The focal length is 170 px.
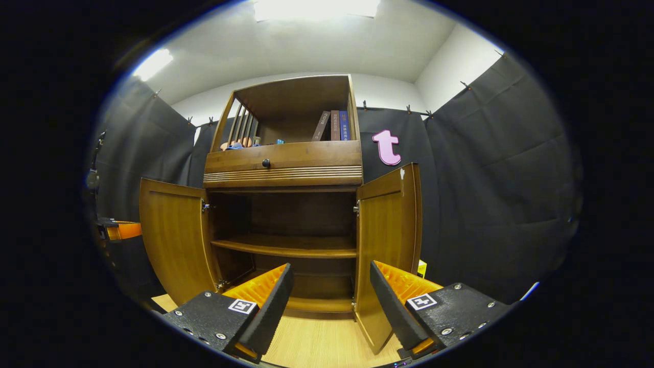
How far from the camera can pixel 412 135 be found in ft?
3.791

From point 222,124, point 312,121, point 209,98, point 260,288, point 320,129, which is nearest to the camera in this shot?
point 260,288

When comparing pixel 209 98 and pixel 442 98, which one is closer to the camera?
pixel 442 98

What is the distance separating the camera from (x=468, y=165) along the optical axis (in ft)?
2.500

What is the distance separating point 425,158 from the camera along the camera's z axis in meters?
1.096

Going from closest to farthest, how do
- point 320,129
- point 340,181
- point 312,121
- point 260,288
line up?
point 260,288, point 340,181, point 320,129, point 312,121

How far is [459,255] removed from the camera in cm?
71.3

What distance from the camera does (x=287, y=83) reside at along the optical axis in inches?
25.99

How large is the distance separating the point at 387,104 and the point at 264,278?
2.459 m

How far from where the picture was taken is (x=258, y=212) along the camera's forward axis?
0.861 metres

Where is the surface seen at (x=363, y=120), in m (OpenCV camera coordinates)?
(0.283, -0.619, 1.197)

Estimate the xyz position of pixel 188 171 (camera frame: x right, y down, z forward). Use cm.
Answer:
(-105.7, -13.7, 89.6)

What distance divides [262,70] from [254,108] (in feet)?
6.761

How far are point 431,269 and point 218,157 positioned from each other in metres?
1.490

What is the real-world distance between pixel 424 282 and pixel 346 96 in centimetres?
94.8

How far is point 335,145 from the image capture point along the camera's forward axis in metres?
0.497

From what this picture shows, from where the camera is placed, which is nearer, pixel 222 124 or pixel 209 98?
pixel 222 124

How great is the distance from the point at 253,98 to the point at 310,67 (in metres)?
2.071

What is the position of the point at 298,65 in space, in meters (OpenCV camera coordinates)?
(-0.490, -2.252, 1.896)

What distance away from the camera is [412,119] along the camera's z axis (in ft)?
3.943

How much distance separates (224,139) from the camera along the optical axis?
1.059m

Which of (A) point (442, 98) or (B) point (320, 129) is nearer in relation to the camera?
(B) point (320, 129)

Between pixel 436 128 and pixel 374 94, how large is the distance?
1.306 meters
